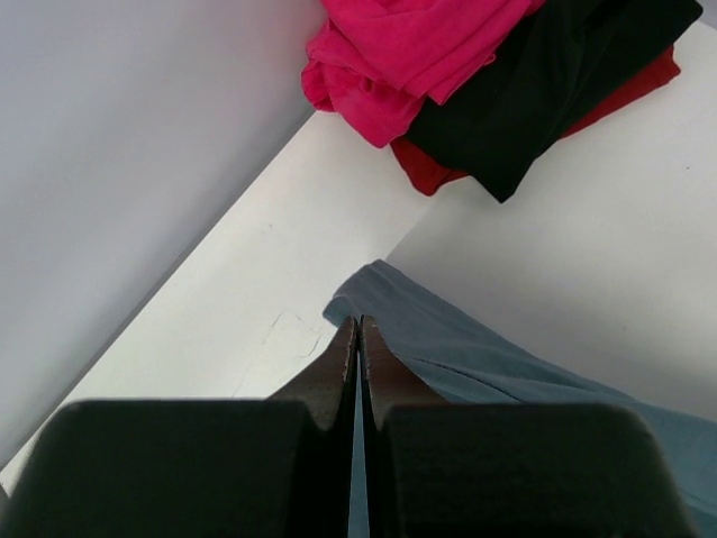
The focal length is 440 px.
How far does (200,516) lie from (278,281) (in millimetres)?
359

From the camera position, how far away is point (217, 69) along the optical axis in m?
0.326

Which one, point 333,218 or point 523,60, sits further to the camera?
point 333,218

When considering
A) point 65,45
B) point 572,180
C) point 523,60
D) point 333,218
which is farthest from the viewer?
point 333,218

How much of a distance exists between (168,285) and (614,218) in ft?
1.256

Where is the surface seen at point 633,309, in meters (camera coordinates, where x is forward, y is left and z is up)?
(0.312, -0.198, -0.029)

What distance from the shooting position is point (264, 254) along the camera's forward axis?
0.391m

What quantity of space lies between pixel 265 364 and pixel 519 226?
0.775 feet

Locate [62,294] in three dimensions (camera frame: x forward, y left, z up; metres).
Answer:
(0.357, 0.242, -0.021)

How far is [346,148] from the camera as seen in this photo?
0.390 m

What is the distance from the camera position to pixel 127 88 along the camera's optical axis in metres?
0.284

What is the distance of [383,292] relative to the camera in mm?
339

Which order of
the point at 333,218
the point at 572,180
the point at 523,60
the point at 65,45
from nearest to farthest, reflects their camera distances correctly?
the point at 65,45, the point at 523,60, the point at 572,180, the point at 333,218

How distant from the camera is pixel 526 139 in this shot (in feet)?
1.018

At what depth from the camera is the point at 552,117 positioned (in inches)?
11.93

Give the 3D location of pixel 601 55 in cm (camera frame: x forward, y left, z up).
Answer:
(29.9, -16.7, 14.7)

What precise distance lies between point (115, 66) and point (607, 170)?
0.350 m

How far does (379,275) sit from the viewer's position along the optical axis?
0.353 meters

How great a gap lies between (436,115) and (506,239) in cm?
10.9

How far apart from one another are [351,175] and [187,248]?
0.174m

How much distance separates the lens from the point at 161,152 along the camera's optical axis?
1.108ft

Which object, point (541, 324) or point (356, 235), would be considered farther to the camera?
point (356, 235)

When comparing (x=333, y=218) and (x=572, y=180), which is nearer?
(x=572, y=180)
